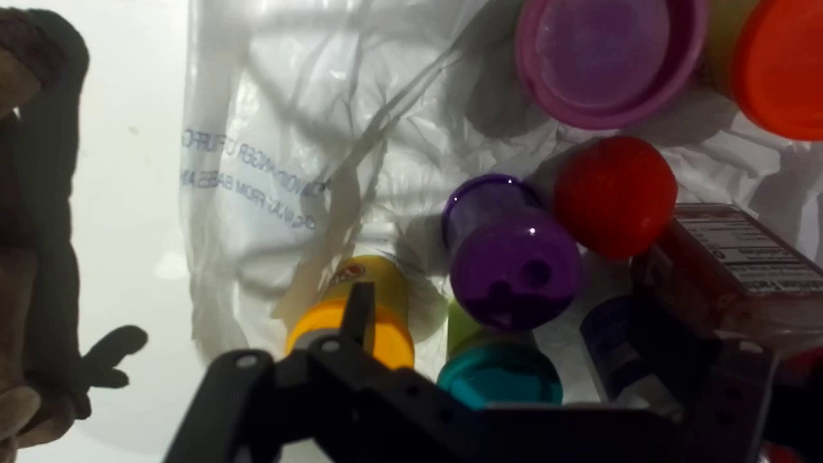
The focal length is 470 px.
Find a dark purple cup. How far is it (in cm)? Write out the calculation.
Position in the image: (512, 249)
Edge pixels: (455, 297), (548, 216)
Size in pixels = sqrt((548 - 455)^2 + (297 - 216)^2) = 123 px
Physical size: about 4.2 cm
Depth = focal length * physical size / size in pixels = 470 * 4.2 / 123 = 16.0 cm
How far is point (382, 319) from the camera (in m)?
0.174
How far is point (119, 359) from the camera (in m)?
0.269
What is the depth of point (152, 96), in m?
0.198
